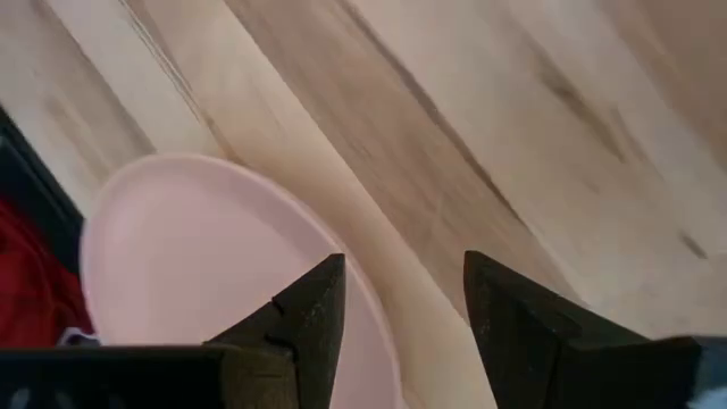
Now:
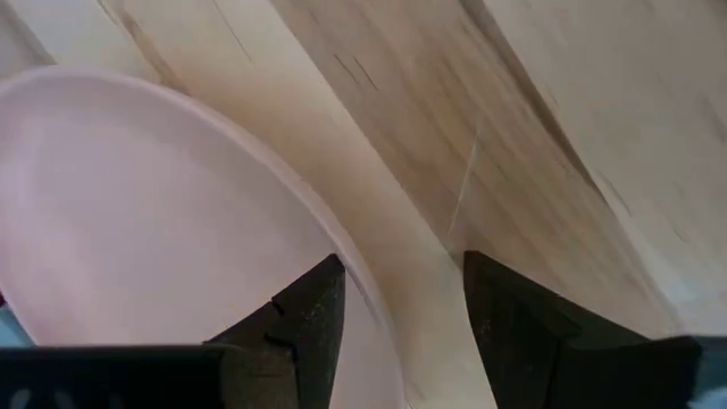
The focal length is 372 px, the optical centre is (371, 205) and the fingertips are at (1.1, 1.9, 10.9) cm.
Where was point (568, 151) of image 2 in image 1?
[505, 203]
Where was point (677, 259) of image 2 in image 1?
[588, 271]
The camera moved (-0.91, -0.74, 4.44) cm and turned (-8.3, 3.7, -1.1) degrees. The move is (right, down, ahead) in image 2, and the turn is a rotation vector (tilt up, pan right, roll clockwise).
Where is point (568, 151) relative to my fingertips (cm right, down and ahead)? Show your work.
In image 1: (505, 203)
Lens distortion: small
Corrected for the turn = (505, 203) rotated by (8.3, -3.7, 1.1) degrees = (480, 152)
Parallax in x = 480 - 568 = -88 px
Pixels from centre = 480 - 371 = 109 px
Depth = (focal length · move right - pixels from centre · move ahead) / parallax = (372 · (-0.91) - 109 · 4.44) / (-88) = (-338.52 - 483.96) / (-88) = -822.48 / (-88) = 9.3 cm
Right of the camera = (x - centre x) · depth / focal length = (568 - 371) · 9.3 / 372 = 4.9 cm
Down from the camera = (y - centre y) · depth / focal length = (151 - 205) · 9.3 / 372 = -1.4 cm
From the fingertips = (right, down, depth) - fingertips = (4.9, -1.4, 9.3) - (1.1, 1.9, 10.9) = (3.8, -3.3, -1.6) cm
Between the fingers? no
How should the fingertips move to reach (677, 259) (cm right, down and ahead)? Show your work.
In image 1: (588, 271)
Lens distortion: small
Corrected for the turn = (588, 271) rotated by (8.3, -3.7, 1.1) degrees = (553, 219)
Parallax in x = 553 - 677 = -124 px
Pixels from centre = 553 - 371 = 182 px
Depth = (focal length · move right - pixels from centre · move ahead) / parallax = (372 · (-0.91) - 182 · 4.44) / (-124) = (-338.52 - 808.08) / (-124) = -1146.6 / (-124) = 9.2 cm
Right of the camera = (x - centre x) · depth / focal length = (677 - 371) · 9.2 / 372 = 7.6 cm
Down from the camera = (y - centre y) · depth / focal length = (259 - 205) · 9.2 / 372 = 1.3 cm
From the fingertips = (right, down, depth) - fingertips = (7.6, 1.3, 9.2) - (1.1, 1.9, 10.9) = (6.5, -0.6, -1.7) cm
Between the fingers? no
